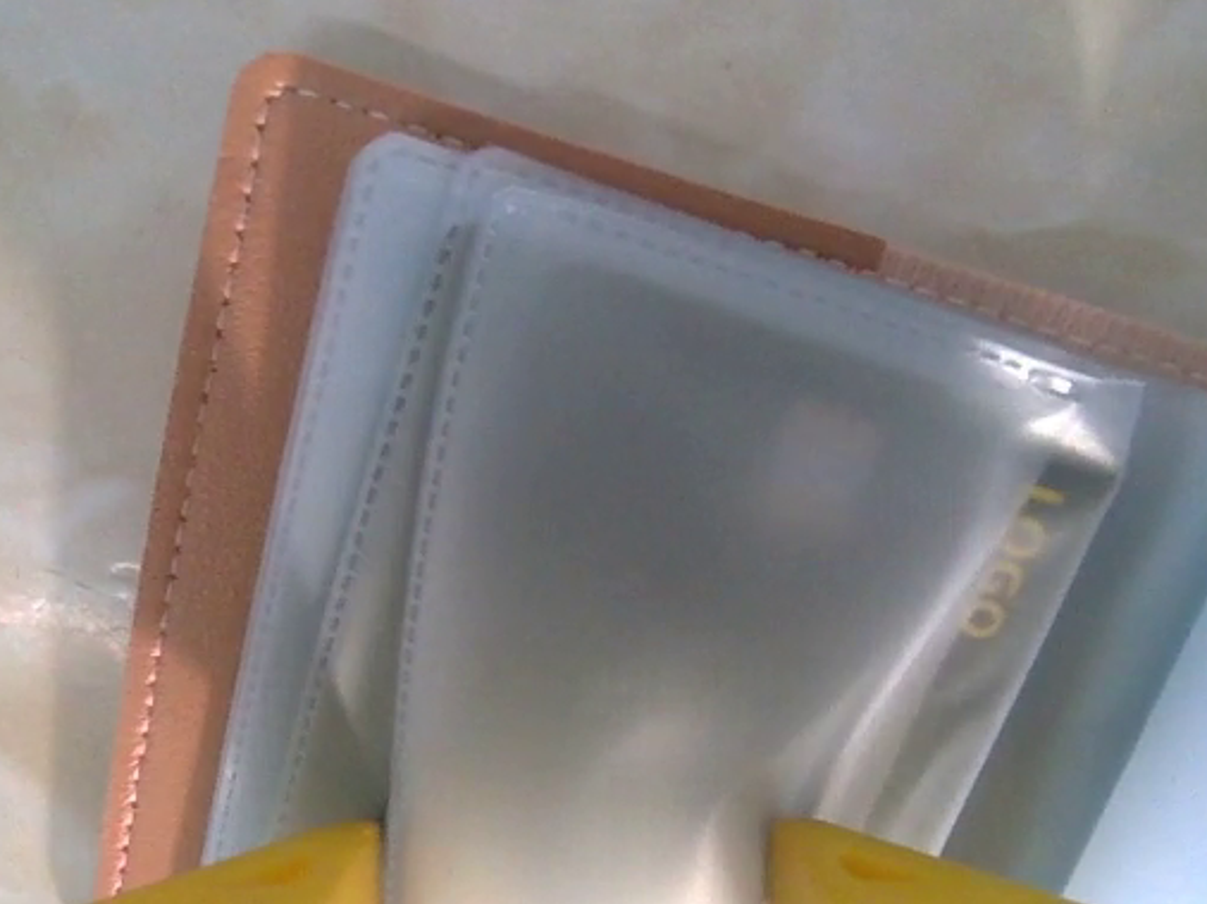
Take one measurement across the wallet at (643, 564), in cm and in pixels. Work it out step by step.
True size ≈ 9.9 cm
Edges: (161, 467), (1181, 673)
Size in pixels = √((1181 - 161)² + (673 - 467)²) = 1041 px
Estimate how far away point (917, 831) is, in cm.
9.1
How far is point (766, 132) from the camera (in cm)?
8.6
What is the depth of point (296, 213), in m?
0.084
